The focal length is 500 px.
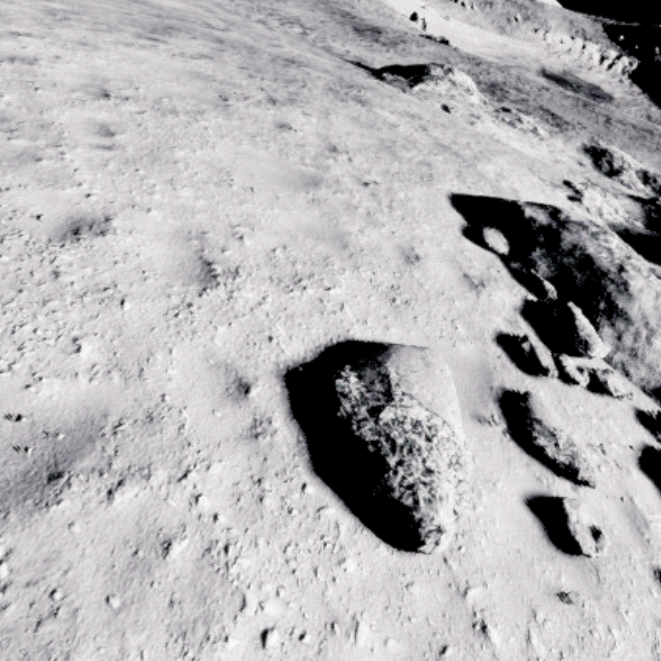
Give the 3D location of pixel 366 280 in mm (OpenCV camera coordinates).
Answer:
(451, -621, 6007)

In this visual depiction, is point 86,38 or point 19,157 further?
point 86,38

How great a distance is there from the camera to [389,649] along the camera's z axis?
9.84 ft

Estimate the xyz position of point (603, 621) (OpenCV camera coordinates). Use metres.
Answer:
(2.12, 2.23, 3.88)

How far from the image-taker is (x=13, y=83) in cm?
620

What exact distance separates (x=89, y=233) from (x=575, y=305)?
24.3 ft

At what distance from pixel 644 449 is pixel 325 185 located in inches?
230

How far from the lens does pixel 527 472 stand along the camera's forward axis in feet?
15.6

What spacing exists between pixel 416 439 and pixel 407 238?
4.36 meters

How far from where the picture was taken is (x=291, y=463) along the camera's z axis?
364 centimetres

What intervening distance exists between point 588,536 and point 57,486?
13.3ft

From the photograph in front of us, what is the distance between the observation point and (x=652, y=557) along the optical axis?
4720 millimetres

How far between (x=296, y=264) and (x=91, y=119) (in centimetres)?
329

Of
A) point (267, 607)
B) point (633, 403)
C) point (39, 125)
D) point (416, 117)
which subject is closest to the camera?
point (267, 607)

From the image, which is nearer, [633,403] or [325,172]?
[633,403]

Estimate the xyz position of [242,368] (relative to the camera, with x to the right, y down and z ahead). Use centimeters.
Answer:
(-69, 29, 410)

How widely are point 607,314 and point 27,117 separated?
28.5 feet

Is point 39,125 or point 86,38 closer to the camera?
point 39,125

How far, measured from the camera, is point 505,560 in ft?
12.7

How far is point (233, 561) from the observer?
2.99m

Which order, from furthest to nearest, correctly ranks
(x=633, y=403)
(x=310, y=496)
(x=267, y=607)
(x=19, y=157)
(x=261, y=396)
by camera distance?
1. (x=633, y=403)
2. (x=19, y=157)
3. (x=261, y=396)
4. (x=310, y=496)
5. (x=267, y=607)

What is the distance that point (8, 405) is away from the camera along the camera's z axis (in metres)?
3.09

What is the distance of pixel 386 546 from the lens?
3.48 m
